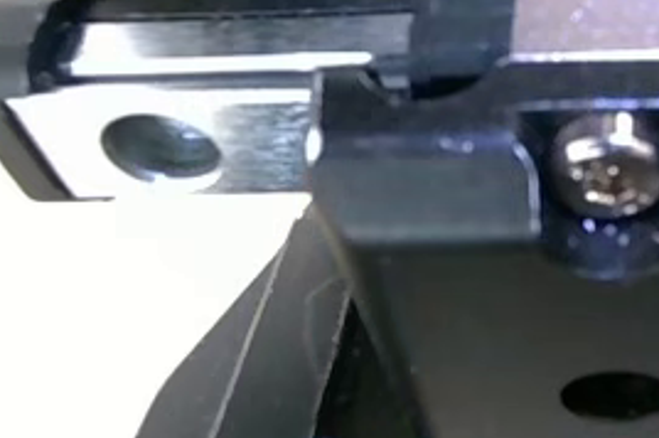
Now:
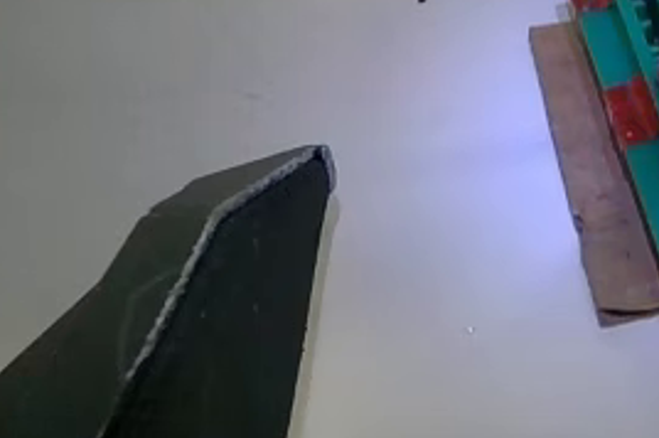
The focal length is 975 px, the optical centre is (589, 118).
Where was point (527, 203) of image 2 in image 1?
out of view
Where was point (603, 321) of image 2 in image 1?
out of view
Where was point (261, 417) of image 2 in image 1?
on the gripper
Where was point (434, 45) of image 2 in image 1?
out of view
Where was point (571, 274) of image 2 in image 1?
out of view
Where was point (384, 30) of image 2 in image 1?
out of view
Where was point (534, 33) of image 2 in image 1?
out of view
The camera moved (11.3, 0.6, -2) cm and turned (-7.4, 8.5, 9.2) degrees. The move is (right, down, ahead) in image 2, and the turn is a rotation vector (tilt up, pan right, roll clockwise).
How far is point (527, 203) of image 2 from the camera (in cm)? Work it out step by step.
Same point in image 1: out of view, so can't triangulate
Estimated depth ≈ 11.4 cm
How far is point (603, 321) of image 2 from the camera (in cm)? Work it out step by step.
Same point in image 1: out of view, so can't triangulate
Estimated depth ≈ 10.6 cm
